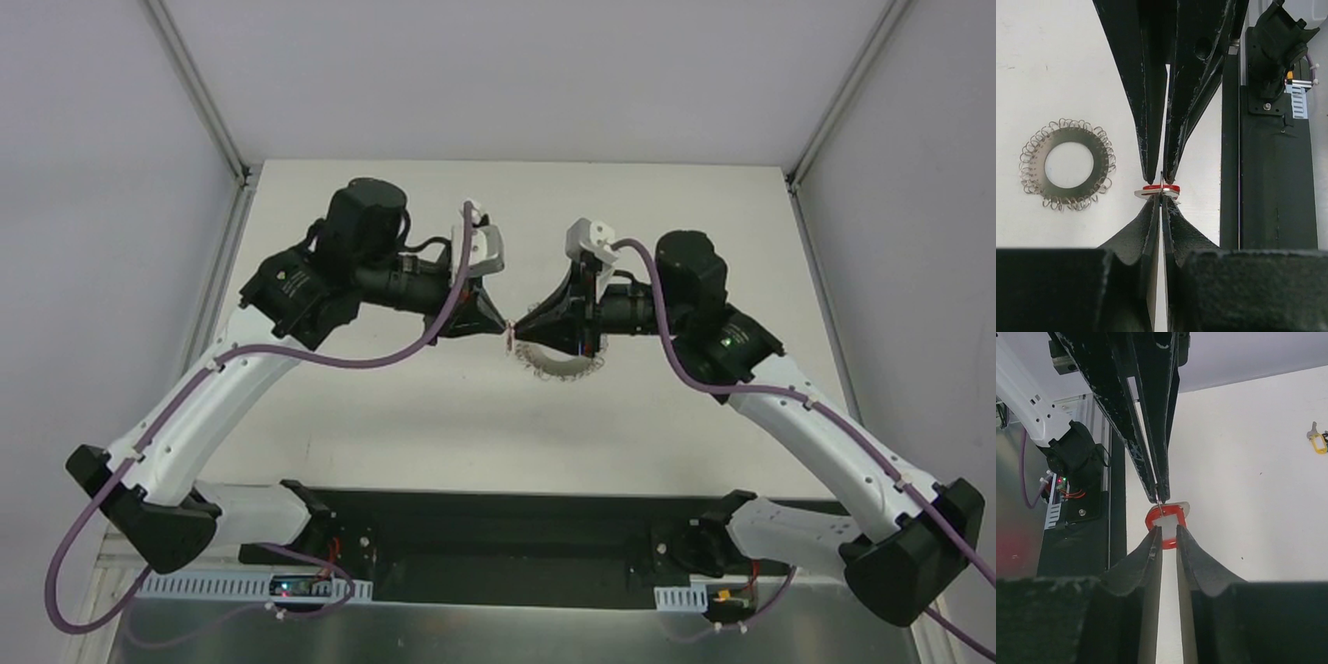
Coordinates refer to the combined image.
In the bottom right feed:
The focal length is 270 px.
farthest of point [1179, 346] and point [1154, 423]	point [1179, 346]
estimated depth of the red tag at [1151, 519] (inches)	5.8
depth of point [1100, 370] (inches)	4.3
nearer to lens (point [1113, 534] / point [1129, 395])	point [1129, 395]
deeper of point [1175, 527] and point [1194, 396]	point [1194, 396]
